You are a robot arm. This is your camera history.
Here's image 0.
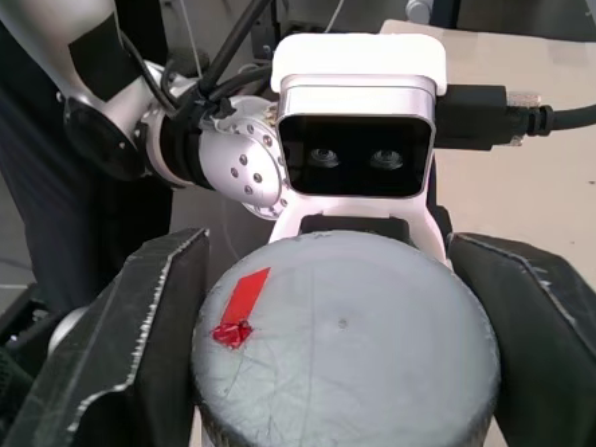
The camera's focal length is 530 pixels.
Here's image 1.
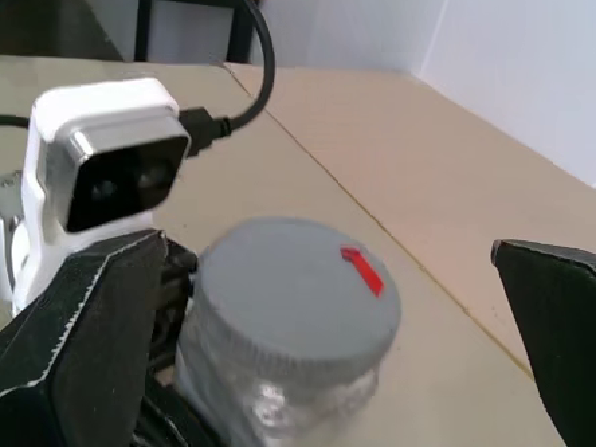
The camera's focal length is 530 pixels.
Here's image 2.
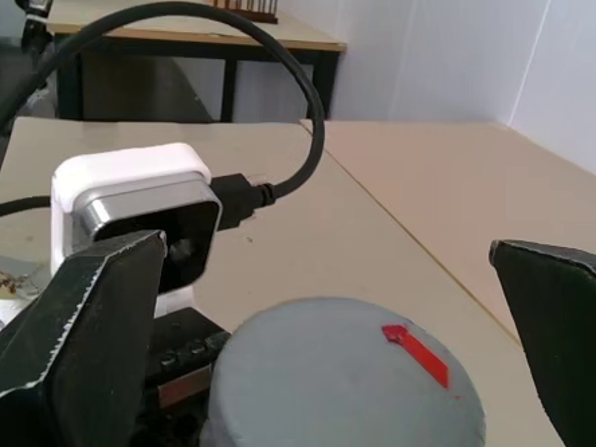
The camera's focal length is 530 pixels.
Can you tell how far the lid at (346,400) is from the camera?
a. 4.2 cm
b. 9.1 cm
b
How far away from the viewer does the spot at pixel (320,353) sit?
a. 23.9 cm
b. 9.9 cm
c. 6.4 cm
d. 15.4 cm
b
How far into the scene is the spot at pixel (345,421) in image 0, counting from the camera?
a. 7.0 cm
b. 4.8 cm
a
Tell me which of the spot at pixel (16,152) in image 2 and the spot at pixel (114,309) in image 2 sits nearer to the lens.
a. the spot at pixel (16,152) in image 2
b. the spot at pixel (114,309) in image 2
b
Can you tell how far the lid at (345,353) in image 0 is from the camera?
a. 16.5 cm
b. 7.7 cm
b
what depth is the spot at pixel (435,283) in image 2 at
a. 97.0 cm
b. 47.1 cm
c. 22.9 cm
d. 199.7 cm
b
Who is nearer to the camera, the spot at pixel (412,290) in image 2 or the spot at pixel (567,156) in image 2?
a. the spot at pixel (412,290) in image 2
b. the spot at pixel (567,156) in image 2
a
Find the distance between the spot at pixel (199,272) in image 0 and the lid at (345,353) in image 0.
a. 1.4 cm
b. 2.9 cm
b
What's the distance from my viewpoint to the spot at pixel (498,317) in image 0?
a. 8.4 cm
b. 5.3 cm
a
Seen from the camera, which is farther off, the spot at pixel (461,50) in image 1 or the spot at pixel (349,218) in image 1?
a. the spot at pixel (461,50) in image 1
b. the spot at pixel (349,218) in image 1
a
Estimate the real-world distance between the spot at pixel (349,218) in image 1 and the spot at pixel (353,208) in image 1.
2.0 cm
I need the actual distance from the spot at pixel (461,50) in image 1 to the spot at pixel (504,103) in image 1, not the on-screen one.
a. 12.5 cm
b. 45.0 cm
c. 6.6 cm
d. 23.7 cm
a
